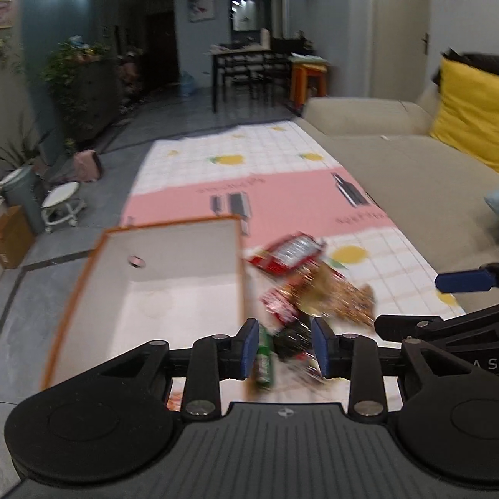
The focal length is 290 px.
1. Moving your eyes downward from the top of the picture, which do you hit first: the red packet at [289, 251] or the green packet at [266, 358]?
the red packet
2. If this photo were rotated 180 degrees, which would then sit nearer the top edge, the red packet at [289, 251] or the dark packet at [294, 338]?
the dark packet
